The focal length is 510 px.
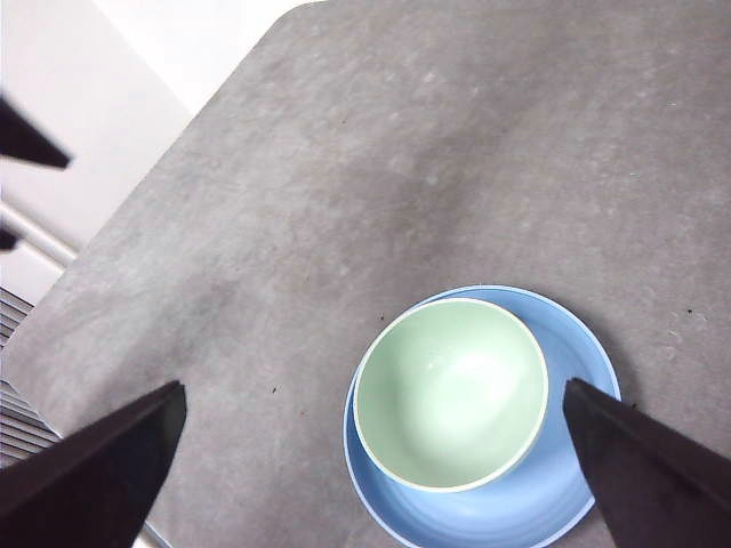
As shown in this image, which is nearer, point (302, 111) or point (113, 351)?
point (113, 351)

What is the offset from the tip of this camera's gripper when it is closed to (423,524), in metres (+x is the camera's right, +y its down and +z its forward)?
(0.032, 0.141, 0.226)

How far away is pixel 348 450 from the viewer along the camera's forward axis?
387mm

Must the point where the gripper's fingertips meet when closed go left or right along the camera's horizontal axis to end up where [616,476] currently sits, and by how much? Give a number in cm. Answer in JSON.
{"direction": "right", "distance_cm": 4.5}

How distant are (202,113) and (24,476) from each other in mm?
894

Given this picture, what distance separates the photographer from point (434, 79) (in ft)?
2.149

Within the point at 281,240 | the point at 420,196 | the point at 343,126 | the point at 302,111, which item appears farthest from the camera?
the point at 302,111

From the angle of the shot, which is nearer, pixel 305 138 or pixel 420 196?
pixel 420 196

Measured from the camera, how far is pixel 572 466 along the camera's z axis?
0.339 meters

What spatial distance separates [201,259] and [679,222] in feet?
1.695

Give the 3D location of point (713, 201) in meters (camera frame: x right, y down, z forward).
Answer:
(0.264, -0.055, 0.404)

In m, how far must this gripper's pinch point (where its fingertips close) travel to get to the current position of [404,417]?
0.284

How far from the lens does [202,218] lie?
2.298 ft

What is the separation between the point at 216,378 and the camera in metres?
0.522

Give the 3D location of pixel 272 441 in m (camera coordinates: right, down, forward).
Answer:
(-0.089, 0.148, 0.451)

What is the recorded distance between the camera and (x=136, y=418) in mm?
101

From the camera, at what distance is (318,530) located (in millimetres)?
392

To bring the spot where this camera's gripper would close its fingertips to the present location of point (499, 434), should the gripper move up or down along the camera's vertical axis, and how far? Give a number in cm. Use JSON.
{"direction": "down", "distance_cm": 8.6}

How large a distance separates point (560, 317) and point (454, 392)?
0.321 ft

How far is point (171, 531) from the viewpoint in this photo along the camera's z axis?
0.444m

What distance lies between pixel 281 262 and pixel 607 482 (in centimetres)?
50.4

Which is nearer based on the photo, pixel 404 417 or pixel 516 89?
pixel 404 417

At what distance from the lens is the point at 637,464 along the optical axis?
3.63 inches

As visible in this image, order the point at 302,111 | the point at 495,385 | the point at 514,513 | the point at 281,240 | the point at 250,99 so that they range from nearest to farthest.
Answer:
the point at 514,513, the point at 495,385, the point at 281,240, the point at 302,111, the point at 250,99

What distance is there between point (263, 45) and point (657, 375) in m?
0.860

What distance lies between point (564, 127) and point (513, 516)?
36.5 cm

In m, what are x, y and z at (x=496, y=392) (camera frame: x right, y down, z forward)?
(0.091, 0.090, 0.387)
